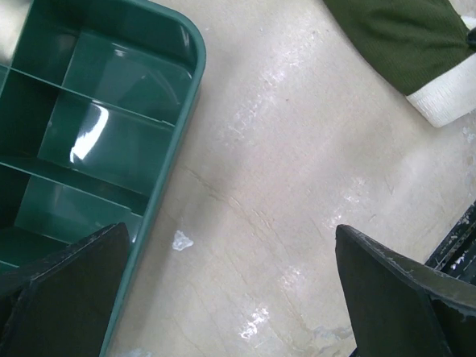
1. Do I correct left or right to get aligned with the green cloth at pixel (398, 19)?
right
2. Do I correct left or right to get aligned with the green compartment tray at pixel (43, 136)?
left
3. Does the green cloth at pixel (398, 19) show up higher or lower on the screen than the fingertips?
higher
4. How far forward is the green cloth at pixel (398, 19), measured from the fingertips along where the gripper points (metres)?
0.191
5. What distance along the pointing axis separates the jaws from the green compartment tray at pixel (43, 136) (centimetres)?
13.1
